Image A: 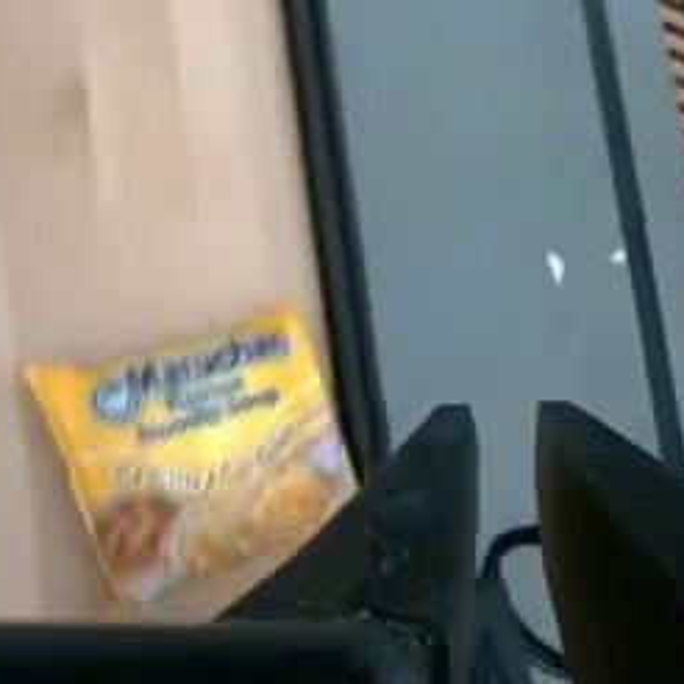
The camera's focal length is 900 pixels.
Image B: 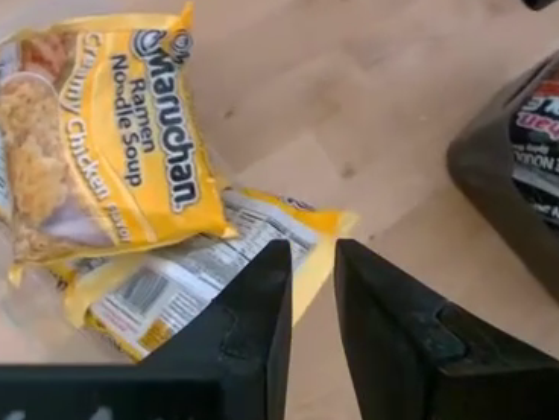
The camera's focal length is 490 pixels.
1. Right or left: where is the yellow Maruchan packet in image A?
left
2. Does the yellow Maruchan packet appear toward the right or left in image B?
left
